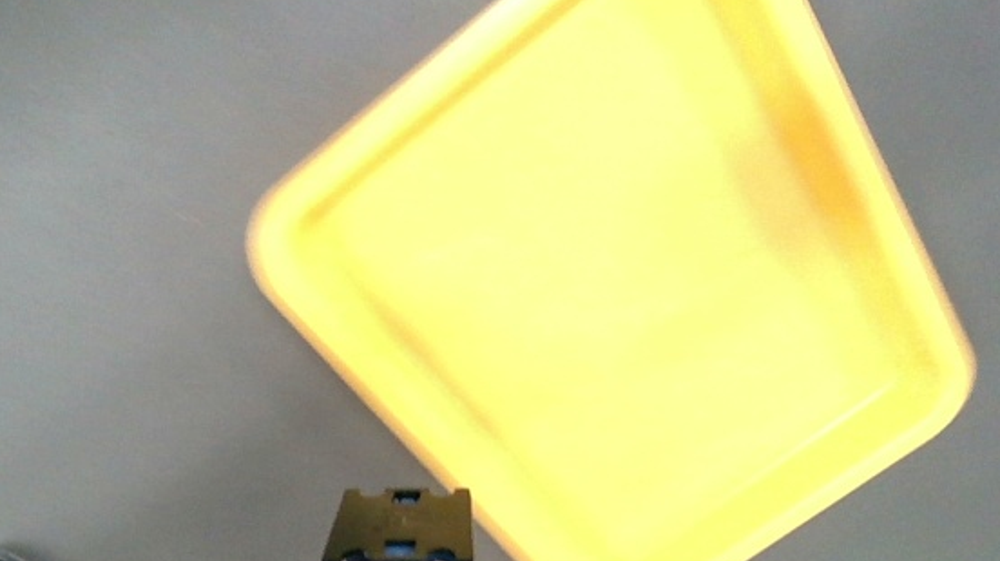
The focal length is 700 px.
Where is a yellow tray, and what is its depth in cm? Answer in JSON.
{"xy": [611, 259], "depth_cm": 36.8}
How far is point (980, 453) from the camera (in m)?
0.448
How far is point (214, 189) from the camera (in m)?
0.336
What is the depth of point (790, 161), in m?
0.359
